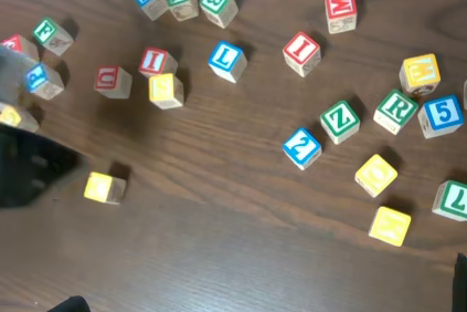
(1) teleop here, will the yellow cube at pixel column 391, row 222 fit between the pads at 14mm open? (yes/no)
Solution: No.
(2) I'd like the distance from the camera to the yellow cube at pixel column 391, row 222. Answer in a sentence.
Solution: That's 340mm.
